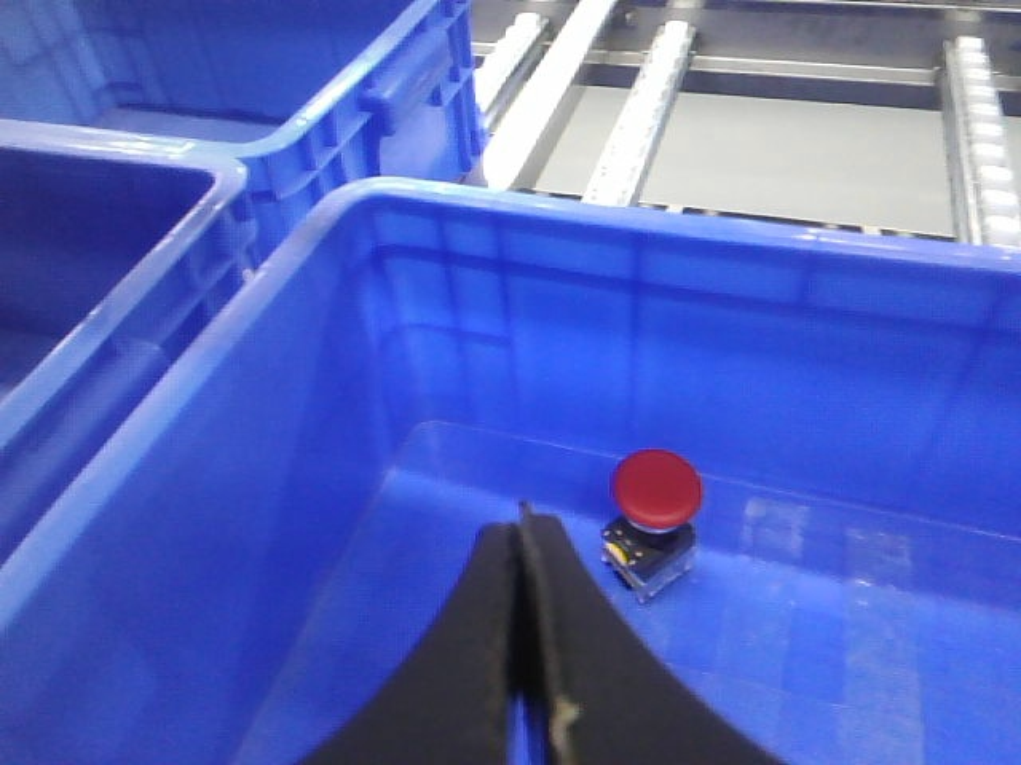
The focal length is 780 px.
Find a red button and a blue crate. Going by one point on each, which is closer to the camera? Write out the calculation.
Red button: pixel (658, 490), depth ≈ 31.7 cm
Blue crate: pixel (449, 354), depth ≈ 39.8 cm
Compare the depths: 31.7 < 39.8
Answer: red button
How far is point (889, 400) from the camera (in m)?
0.329
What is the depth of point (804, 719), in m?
0.321
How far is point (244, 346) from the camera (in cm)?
28.8
